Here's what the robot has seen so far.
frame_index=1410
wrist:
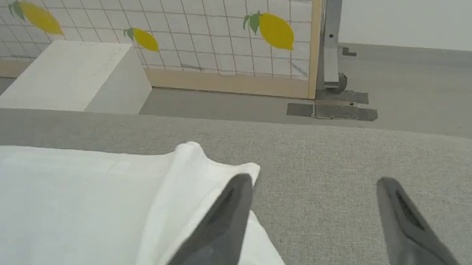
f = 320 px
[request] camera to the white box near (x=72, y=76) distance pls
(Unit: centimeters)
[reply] approximately 84.2cm
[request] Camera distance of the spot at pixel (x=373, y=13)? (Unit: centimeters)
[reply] approximately 84.3cm
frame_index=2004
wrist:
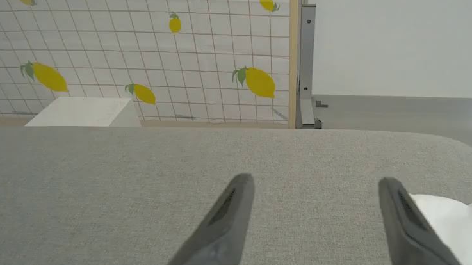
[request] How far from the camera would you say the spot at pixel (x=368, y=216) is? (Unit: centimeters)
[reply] approximately 28.5cm
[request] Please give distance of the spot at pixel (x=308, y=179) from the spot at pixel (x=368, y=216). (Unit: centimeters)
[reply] approximately 7.7cm
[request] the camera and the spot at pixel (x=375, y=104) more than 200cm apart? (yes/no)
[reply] no
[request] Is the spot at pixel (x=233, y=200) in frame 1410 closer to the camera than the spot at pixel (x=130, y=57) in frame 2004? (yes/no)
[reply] yes
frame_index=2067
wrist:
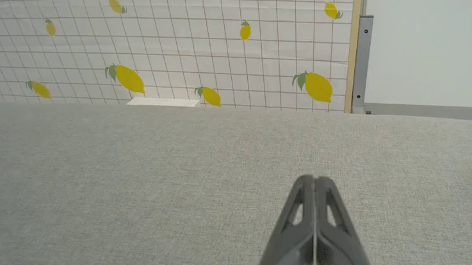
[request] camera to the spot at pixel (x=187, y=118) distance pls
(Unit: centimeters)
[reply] approximately 45.5cm
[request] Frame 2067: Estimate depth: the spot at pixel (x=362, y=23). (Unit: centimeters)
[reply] approximately 93.6cm
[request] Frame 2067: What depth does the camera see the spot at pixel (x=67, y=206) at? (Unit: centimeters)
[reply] approximately 31.0cm
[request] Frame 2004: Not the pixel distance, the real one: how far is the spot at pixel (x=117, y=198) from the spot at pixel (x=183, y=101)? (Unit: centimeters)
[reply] approximately 67.9cm
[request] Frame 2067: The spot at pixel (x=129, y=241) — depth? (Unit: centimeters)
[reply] approximately 26.3cm
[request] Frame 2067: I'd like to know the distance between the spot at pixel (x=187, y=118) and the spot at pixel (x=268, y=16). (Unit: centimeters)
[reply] approximately 53.1cm
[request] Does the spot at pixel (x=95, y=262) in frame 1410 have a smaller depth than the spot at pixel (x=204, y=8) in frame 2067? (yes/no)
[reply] yes
